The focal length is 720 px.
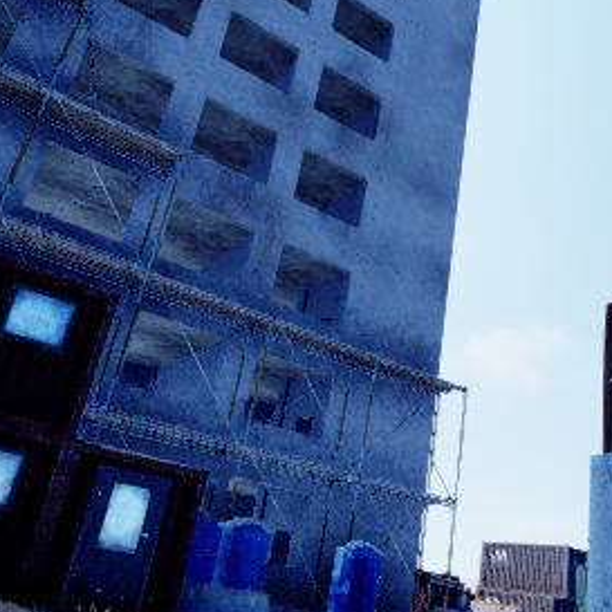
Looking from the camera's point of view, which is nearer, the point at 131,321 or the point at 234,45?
the point at 131,321

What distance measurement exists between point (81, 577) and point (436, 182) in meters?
21.9

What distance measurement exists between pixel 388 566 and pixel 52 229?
15122mm

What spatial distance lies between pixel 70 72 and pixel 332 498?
1581 centimetres

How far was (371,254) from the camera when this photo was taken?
27.0 meters

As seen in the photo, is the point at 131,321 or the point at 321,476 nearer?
the point at 131,321

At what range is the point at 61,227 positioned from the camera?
21.4 metres

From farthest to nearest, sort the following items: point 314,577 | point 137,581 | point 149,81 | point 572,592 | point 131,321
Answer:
1. point 572,592
2. point 149,81
3. point 314,577
4. point 131,321
5. point 137,581

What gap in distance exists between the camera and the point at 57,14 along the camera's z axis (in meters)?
22.6

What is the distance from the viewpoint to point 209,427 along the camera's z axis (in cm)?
2231

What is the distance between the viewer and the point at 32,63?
22.0 meters

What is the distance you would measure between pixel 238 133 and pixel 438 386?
12.1 metres

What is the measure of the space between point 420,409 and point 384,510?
3.93 meters

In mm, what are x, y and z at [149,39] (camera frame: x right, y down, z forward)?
(-5145, -9024, 24228)

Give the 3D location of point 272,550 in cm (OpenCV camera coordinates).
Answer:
(-102, 830, 2536)

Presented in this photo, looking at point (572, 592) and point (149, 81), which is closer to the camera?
point (149, 81)

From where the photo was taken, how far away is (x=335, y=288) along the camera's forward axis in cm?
2790

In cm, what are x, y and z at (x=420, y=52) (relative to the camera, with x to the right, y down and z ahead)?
(517, -1134, 3097)

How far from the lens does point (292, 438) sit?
23.6 meters

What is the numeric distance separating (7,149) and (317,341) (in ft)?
35.5

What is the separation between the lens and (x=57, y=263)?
2089 centimetres

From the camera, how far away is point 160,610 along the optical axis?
41.4 ft

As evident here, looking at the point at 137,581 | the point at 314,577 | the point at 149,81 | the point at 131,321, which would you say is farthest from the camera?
the point at 149,81
